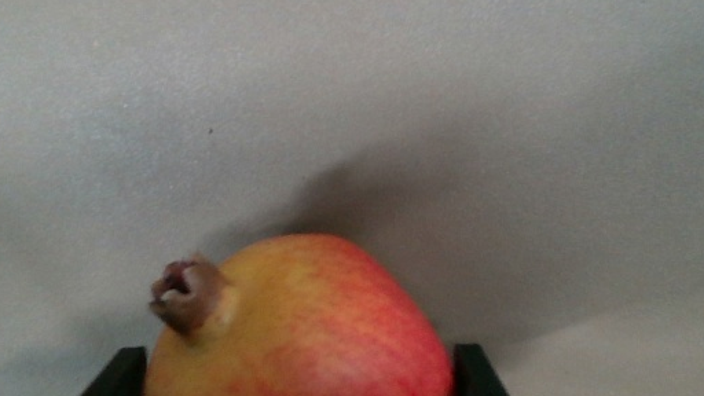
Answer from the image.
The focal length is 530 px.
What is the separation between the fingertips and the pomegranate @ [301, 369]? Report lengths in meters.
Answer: 0.055
